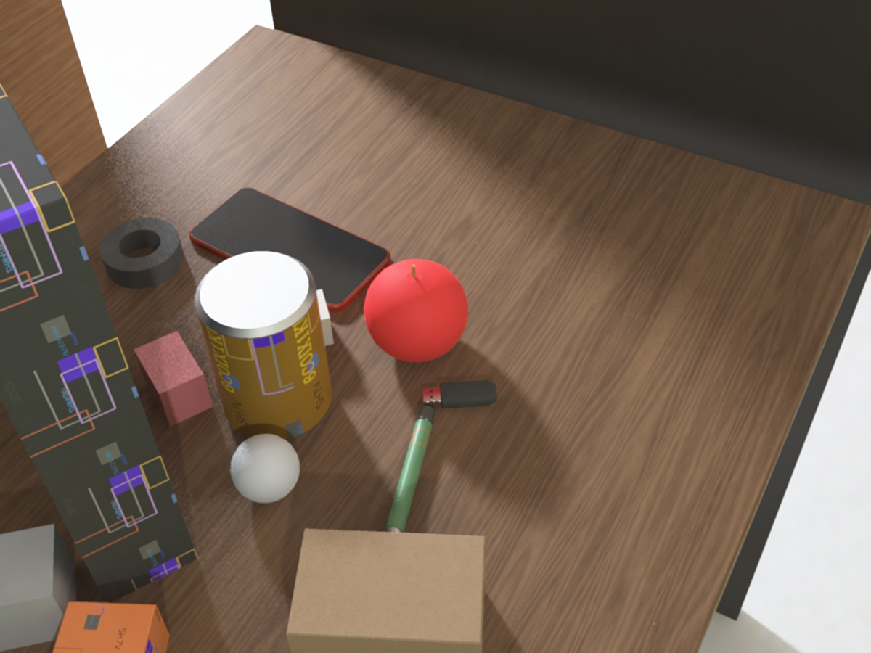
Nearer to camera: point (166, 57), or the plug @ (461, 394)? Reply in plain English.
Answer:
Comparing point (166, 57) and the plug @ (461, 394), the smaller distance from the camera belongs to the plug @ (461, 394).
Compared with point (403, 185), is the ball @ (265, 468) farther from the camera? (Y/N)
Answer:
N
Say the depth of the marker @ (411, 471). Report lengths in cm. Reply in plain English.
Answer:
From where the picture was taken, the marker @ (411, 471) is about 67.8 cm away.
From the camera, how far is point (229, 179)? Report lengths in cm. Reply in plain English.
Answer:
Point (229, 179) is at a depth of 89.7 cm.
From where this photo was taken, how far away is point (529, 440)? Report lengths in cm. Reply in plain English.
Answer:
The range from the camera to point (529, 440) is 70.6 cm.
